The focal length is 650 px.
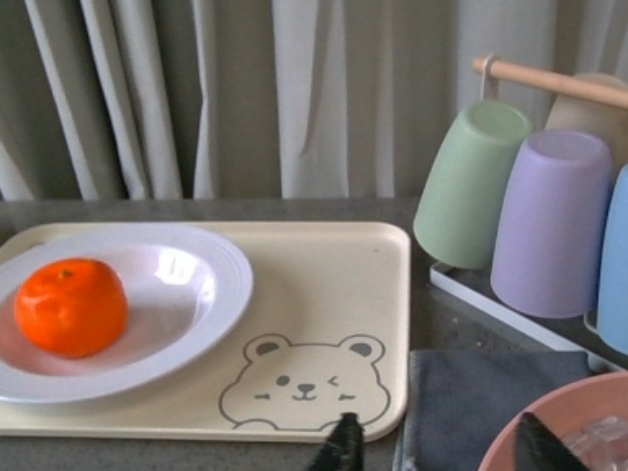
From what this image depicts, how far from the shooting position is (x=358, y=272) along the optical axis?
566 millimetres

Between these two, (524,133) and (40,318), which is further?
(40,318)

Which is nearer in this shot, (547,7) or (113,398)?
(113,398)

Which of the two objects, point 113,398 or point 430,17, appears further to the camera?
point 430,17

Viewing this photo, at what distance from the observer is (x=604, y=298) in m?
0.381

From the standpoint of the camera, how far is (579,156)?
0.369 m

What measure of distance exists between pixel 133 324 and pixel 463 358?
0.259m

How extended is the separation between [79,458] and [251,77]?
397mm

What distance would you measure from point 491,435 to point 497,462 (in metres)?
0.118

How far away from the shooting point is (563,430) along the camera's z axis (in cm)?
29.4

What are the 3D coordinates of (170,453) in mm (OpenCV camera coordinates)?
(-88, 135, 404)

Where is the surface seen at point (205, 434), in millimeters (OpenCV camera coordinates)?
(-66, 122, 399)

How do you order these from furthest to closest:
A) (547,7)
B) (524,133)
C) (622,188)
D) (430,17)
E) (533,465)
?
(430,17)
(547,7)
(524,133)
(622,188)
(533,465)

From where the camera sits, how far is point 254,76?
2.169ft

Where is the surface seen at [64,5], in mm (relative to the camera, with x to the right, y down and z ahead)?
(-228, -210, 643)

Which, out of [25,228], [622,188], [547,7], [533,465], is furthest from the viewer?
[25,228]

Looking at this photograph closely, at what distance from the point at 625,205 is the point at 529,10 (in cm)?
27.4

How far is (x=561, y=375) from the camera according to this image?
15.97 inches

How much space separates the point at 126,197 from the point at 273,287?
0.904ft

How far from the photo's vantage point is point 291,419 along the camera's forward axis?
1.368 ft

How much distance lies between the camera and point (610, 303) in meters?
0.372

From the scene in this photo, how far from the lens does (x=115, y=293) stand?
493mm

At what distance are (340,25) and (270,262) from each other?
0.219 meters
